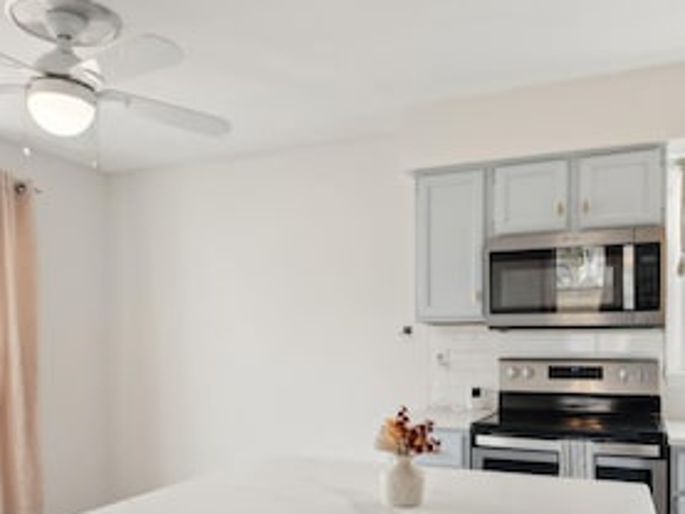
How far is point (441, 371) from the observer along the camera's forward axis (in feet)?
11.9

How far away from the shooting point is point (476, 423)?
2.96 m

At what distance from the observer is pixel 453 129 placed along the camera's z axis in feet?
11.8

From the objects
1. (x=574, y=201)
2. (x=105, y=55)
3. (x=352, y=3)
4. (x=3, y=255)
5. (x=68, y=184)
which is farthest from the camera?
(x=68, y=184)

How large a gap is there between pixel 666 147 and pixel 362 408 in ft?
7.03

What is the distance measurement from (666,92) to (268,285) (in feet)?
8.16

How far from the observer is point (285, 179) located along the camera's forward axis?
4.34m

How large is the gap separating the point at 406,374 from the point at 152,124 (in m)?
2.08

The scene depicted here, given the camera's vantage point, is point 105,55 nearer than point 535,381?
Yes

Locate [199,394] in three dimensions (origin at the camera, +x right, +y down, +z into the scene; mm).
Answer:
(-1019, 994, 4433)

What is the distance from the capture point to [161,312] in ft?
15.2

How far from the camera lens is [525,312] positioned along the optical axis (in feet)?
10.4

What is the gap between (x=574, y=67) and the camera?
3.22 m

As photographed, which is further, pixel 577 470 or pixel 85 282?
pixel 85 282

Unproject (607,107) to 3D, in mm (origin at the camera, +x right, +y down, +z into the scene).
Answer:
(1262, -680, 3246)

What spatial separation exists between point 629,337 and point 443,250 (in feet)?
3.36

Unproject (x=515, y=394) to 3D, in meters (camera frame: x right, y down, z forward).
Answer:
(0.92, 0.75, 3.35)

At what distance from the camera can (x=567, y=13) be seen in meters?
2.71

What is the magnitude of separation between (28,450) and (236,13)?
2845mm

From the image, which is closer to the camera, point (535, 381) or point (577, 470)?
point (577, 470)

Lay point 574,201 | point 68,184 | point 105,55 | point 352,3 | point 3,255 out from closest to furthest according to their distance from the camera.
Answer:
1. point 105,55
2. point 352,3
3. point 574,201
4. point 3,255
5. point 68,184

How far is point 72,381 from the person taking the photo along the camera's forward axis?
4.45 m

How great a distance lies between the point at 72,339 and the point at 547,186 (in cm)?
330
